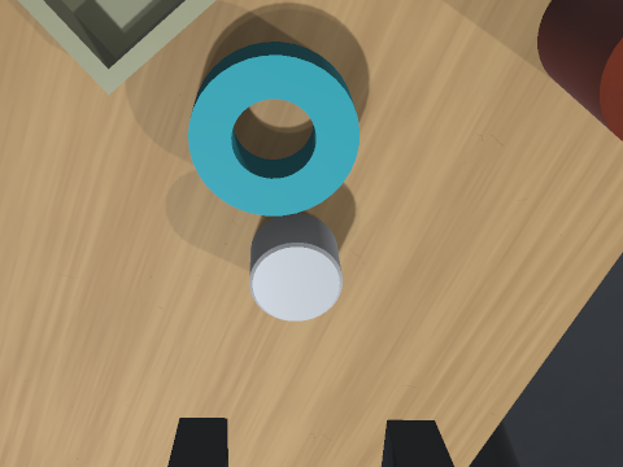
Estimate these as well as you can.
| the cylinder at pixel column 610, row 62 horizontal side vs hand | Right. |
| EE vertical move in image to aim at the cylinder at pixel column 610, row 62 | Up. |
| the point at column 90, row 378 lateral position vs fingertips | 8.8 centimetres to the left. |
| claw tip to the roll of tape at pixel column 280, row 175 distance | 17.1 centimetres. |
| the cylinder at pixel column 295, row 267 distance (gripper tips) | 16.8 centimetres. |
